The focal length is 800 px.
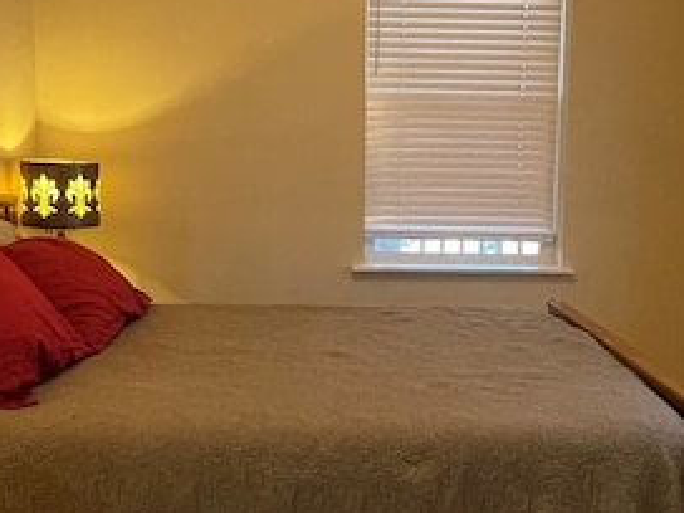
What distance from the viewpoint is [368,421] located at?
1.70 m

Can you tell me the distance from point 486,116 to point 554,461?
2.23 metres

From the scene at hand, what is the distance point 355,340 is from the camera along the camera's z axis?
2418 millimetres

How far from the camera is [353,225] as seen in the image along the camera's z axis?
11.7 feet

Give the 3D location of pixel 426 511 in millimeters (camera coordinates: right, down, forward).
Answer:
(157, 509, 1642)

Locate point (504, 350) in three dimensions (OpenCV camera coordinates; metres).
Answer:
(0.43, 0.26, 2.34)

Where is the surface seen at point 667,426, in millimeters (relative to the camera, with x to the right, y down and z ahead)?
(646, 347, 1761)

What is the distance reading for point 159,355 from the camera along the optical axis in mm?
2163

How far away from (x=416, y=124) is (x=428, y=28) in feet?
1.33

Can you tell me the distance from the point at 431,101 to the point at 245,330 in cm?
157

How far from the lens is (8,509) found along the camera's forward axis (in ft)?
4.94

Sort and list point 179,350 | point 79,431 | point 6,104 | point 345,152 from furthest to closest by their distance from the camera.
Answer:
point 345,152 → point 6,104 → point 179,350 → point 79,431

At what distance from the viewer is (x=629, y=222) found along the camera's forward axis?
375 centimetres

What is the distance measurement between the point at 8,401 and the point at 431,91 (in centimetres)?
246

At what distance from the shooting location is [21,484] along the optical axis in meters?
1.51

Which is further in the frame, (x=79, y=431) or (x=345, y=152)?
(x=345, y=152)

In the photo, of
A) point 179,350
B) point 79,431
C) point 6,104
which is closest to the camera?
point 79,431

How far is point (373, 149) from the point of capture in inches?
142

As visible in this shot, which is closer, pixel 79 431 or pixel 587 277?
pixel 79 431

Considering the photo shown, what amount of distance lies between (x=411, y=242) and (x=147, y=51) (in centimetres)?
143

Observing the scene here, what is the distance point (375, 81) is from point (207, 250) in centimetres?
104

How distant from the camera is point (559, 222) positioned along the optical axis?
12.2ft

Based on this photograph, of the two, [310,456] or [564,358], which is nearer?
[310,456]
